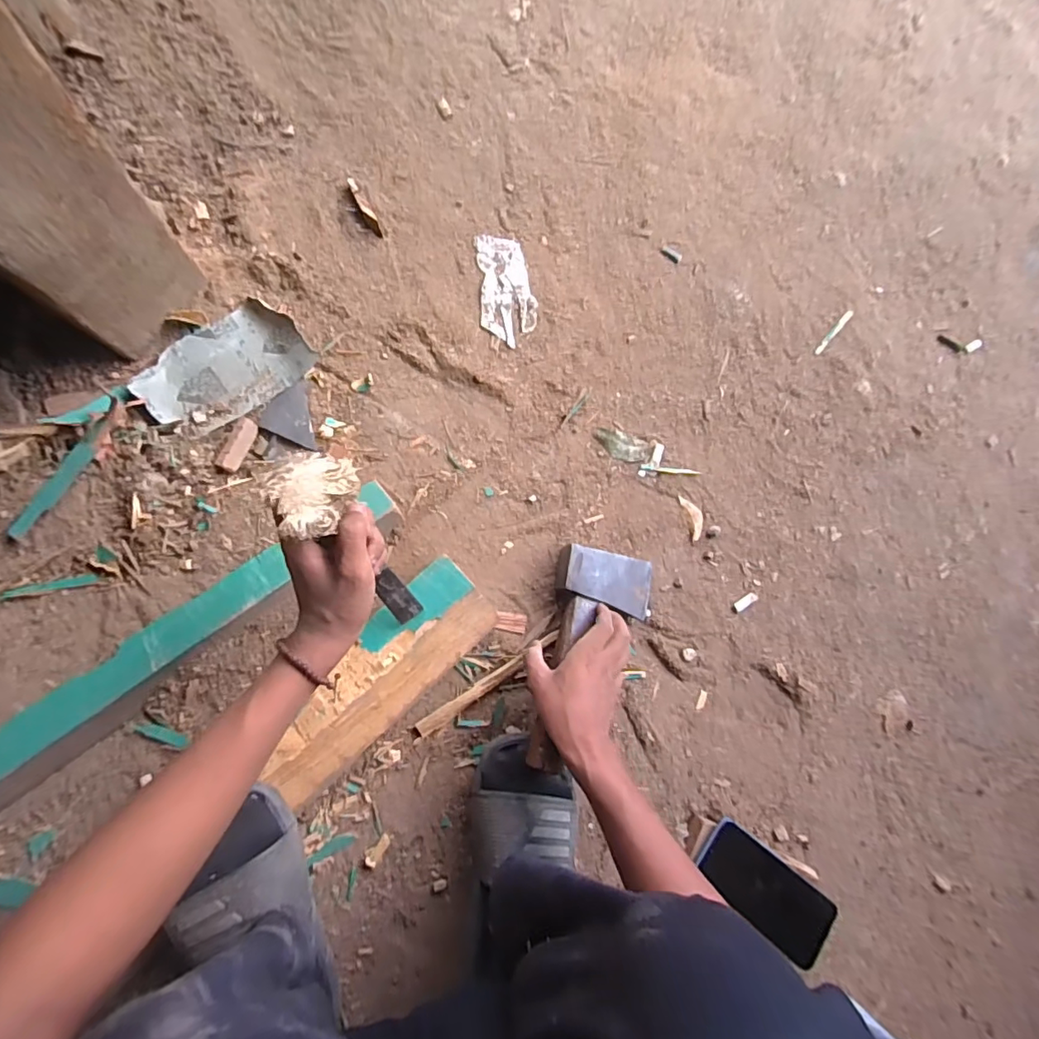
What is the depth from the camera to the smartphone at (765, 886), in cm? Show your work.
Edges: (706, 837), (824, 943)
Real size parallel to the image plane: about 17.5 cm
Size in the image = sqrt((824 - 706)^2 + (943 - 837)^2) = 159 px
Focal length: about 530 px
Depth = focal length * real size / size in the image = 530 * 17.5 / 159 = 58.3 cm
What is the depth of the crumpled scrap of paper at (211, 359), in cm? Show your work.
Edges: (154, 421), (293, 321)
Real size parallel to the image plane: about 17.9 cm
Size in the image = sqrt((293 - 154)^2 + (421 - 321)^2) = 171 px
Depth = focal length * real size / size in the image = 530 * 17.9 / 171 = 55.5 cm
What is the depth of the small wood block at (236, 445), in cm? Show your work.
Edges: (251, 419), (222, 472)
Real size parallel to the image plane: about 6.3 cm
Size in the image = sqrt((251 - 222)^2 + (472 - 419)^2) = 60 px
Depth = focal length * real size / size in the image = 530 * 6.3 / 60 = 55.6 cm
